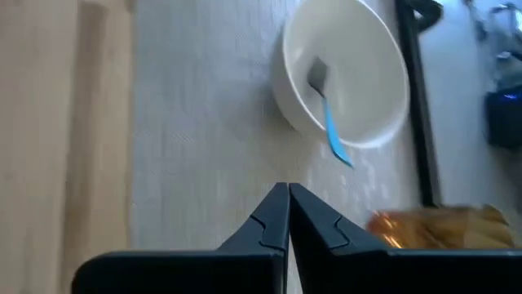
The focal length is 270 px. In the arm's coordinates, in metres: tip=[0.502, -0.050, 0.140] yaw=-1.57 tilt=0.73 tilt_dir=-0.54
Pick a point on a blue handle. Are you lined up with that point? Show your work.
Blue handle: at (336, 145)
Going straight down, the gripper lands at: (208, 205)
Error right in the picture ~ 0.080 m
Error up in the picture ~ 0.045 m
Picture right, in the arm's axes = (cos(yaw), sin(yaw)) = (cos(-1.57), sin(-1.57)) = (0.001, -1.000)
Picture up, in the arm's axes = (-sin(yaw), cos(yaw)) = (1.000, 0.001)
Move = error right * picture right + error up * picture up = 0.080 * (0.001, -1.000) + 0.045 * (1.000, 0.001) = (0.045, -0.080) m
Target = tip + move = (0.502, -0.050) + (0.045, -0.080) = (0.547, -0.130) m
Distance to move = sqrt(0.045**2 + (-0.080)**2) = 0.092 m
Lined up (within 0.02 m)? 0.092 >= 0.02, so no
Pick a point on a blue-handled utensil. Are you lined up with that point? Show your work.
Blue-handled utensil: at (318, 73)
Going straight down, the gripper lands at: (208, 205)
Error right in the picture ~ 0.116 m
Error up in the picture ~ 0.151 m
Picture right, in the arm's axes = (cos(yaw), sin(yaw)) = (cos(-1.57), sin(-1.57)) = (0.001, -1.000)
Picture up, in the arm's axes = (-sin(yaw), cos(yaw)) = (1.000, 0.001)
Move = error right * picture right + error up * picture up = 0.116 * (0.001, -1.000) + 0.151 * (1.000, 0.001) = (0.151, -0.116) m
Target = tip + move = (0.502, -0.050) + (0.151, -0.116) = (0.653, -0.166) m
Distance to move = sqrt(0.151**2 + (-0.116)**2) = 0.190 m
Lined up (within 0.02 m)? 0.190 >= 0.02, so no
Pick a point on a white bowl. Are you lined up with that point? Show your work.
White bowl: at (336, 31)
Going straight down, the gripper lands at: (208, 205)
Error right in the picture ~ 0.116 m
Error up in the picture ~ 0.184 m
Picture right, in the arm's axes = (cos(yaw), sin(yaw)) = (cos(-1.57), sin(-1.57)) = (0.001, -1.000)
Picture up, in the arm's axes = (-sin(yaw), cos(yaw)) = (1.000, 0.001)
Move = error right * picture right + error up * picture up = 0.116 * (0.001, -1.000) + 0.184 * (1.000, 0.001) = (0.184, -0.116) m
Target = tip + move = (0.502, -0.050) + (0.184, -0.116) = (0.686, -0.166) m
Distance to move = sqrt(0.184**2 + (-0.116)**2) = 0.218 m
Lined up (within 0.02 m)? 0.218 >= 0.02, so no
